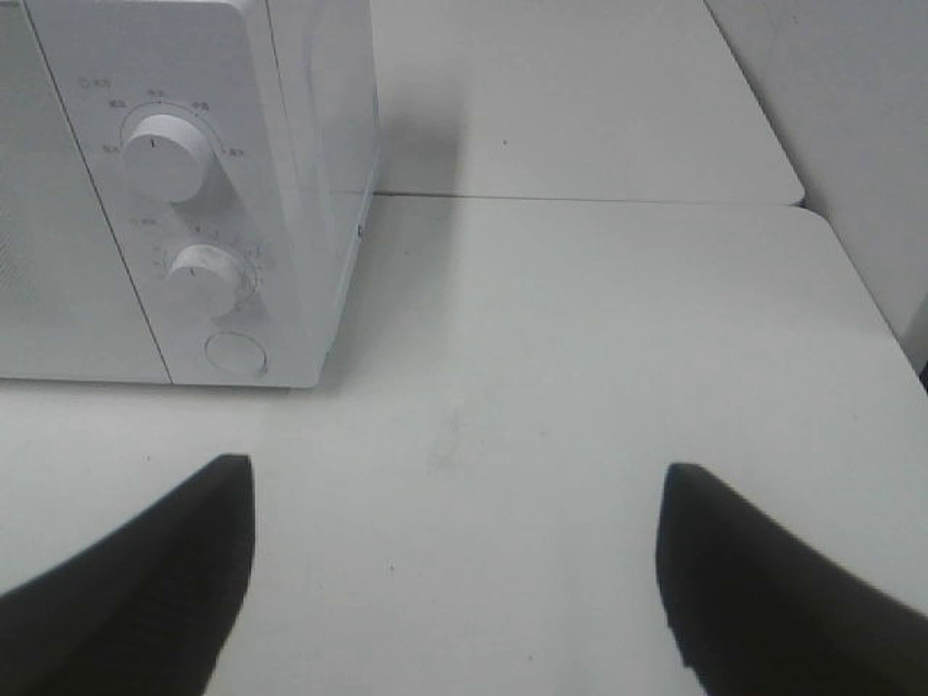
<question>Sideways adjustment for the round button at 168,155?
Options: left 129 mm | right 129 mm</question>
<answer>left 129 mm</answer>
<question>With 400 mm more along my pointing direction, would I still be short of the round button at 168,155?
Options: No | Yes</question>
<answer>No</answer>
<question>which way in the cam pic up or down so the jaws face the round button at 168,155
Options: up | down</question>
<answer>up</answer>
